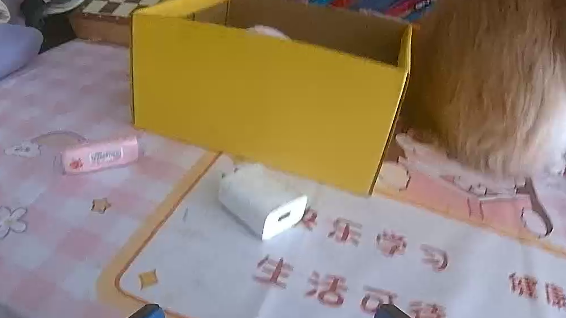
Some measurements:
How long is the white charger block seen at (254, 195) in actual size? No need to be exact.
6 cm
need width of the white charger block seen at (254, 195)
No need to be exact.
4 cm
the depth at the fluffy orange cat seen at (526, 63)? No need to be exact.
36 cm
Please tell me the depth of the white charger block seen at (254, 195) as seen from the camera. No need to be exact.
29 cm
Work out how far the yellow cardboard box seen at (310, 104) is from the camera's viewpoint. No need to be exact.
32 cm
